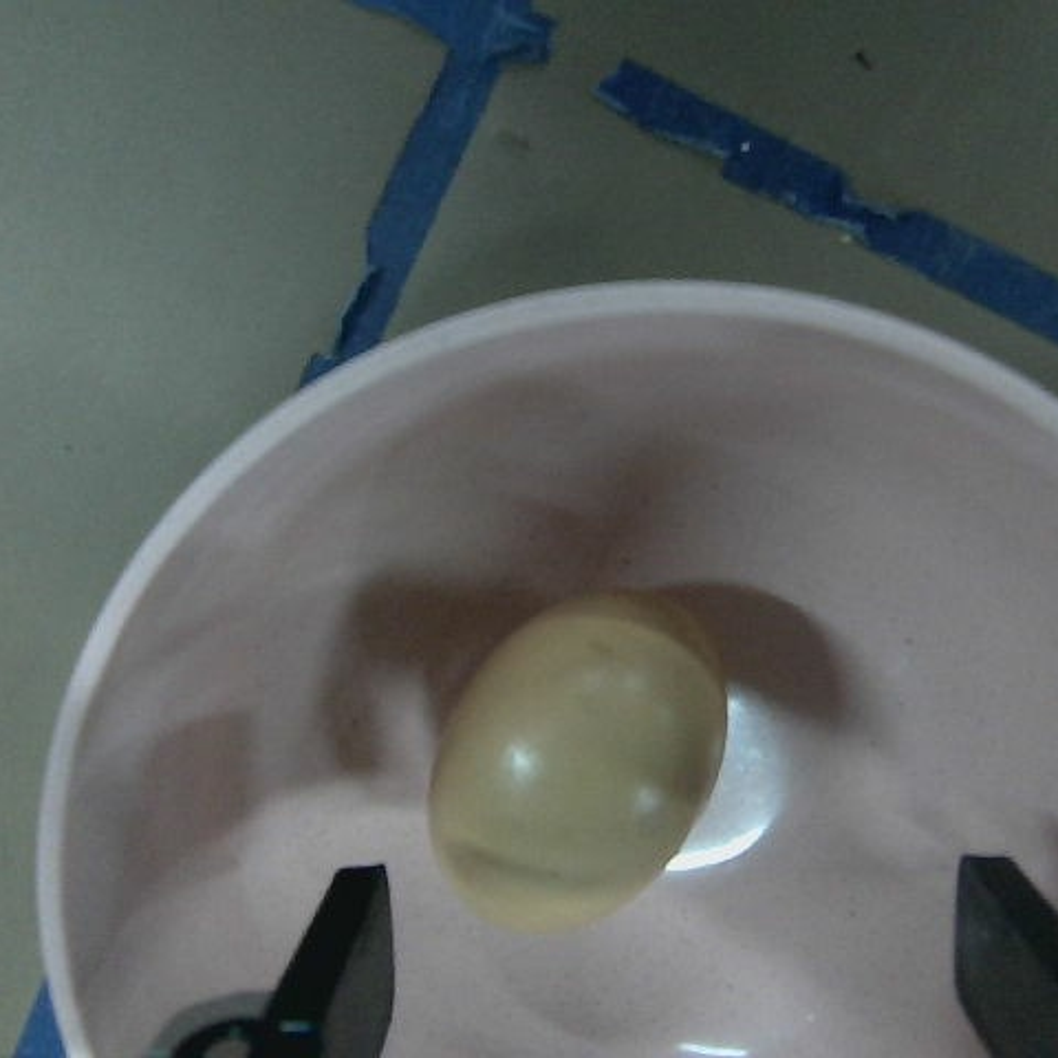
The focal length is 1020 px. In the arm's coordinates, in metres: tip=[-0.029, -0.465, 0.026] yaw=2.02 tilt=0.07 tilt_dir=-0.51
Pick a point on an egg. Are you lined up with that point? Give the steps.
Egg: at (578, 754)
Spot straight below the gripper: (664, 838)
Offset right in the image ~ -0.013 m
Offset up in the image ~ 0.026 m
Image right, in the arm's axes = (cos(yaw), sin(yaw)) = (cos(2.02), sin(2.02)) = (-0.434, 0.901)
Image up, in the arm's axes = (-sin(yaw), cos(yaw)) = (-0.901, -0.434)
Move = offset right * image right + offset up * image up = -0.013 * (-0.434, 0.901) + 0.026 * (-0.901, -0.434) = (-0.018, -0.023) m
Goal = tip + move = (-0.029, -0.465) + (-0.018, -0.023) = (-0.047, -0.488) m
Length of the move = sqrt((-0.018)**2 + (-0.023)**2) = 0.029 m
Lined up (within 0.02 m)? 0.029 >= 0.02, so no
